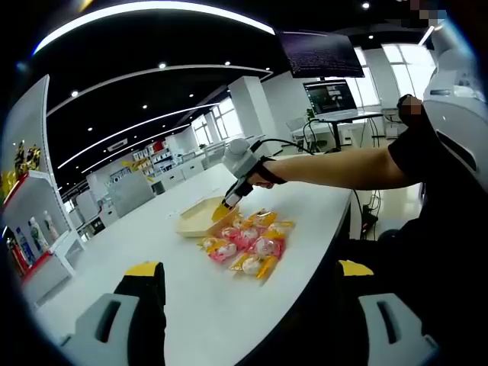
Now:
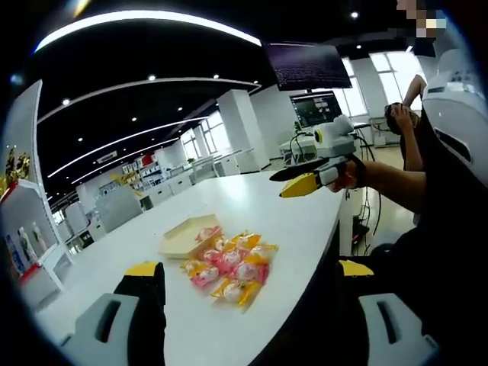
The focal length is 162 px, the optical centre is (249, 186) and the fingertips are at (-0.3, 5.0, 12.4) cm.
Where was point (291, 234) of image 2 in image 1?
[306, 213]
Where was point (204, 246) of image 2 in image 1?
[221, 225]
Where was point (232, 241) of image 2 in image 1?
[249, 219]
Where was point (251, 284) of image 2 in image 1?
[269, 258]
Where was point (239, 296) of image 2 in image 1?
[258, 269]
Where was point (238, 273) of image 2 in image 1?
[257, 247]
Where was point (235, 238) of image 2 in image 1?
[253, 216]
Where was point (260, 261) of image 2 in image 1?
[277, 236]
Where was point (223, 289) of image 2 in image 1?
[242, 263]
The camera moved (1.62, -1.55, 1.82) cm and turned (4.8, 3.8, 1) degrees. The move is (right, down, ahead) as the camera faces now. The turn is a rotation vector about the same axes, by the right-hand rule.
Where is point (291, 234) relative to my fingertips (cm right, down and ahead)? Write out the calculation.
In image 1: (306, 213)
Lens distortion: small
Without the rotation = (306, 213) rotated by (-4.8, -3.8, -1) degrees = (296, 226)
Disparity in y = 226 - 234 = -8 px, too small to triangulate
Depth ≈ 34.0 cm
Right of the camera ≈ 9.4 cm
Down from the camera ≈ 10.6 cm
Offset = (right, down, depth) - fingertips = (9.4, 10.6, 34.0) - (-0.3, 5.0, 12.4) = (9.7, 5.6, 21.6) cm
Between the fingers? no
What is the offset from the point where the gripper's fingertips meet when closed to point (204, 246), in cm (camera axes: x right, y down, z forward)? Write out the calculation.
In image 1: (221, 225)
Lens distortion: small
Without the rotation = (221, 225) rotated by (-4.8, -3.8, -1) degrees = (210, 241)
Disparity in x = 210 - 204 = 6 px, too small to triangulate
Depth ≈ 35.4 cm
Right of the camera ≈ -10.6 cm
Down from the camera ≈ 14.2 cm
Offset = (right, down, depth) - fingertips = (-10.6, 14.2, 35.4) - (-0.3, 5.0, 12.4) = (-10.3, 9.2, 23.0) cm
Between the fingers? no
